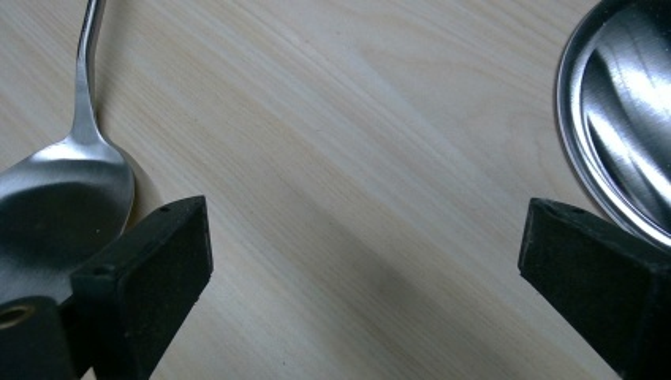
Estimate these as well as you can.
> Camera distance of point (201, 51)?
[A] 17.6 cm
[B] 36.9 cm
A
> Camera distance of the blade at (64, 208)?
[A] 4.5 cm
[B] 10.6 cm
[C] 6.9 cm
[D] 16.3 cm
D
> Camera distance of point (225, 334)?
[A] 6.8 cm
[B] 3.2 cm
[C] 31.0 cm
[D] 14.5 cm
D
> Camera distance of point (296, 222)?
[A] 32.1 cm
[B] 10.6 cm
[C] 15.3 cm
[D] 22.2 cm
C
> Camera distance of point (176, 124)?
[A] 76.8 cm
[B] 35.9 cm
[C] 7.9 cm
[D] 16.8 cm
D
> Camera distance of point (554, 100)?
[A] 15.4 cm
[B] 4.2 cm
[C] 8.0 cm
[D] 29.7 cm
A
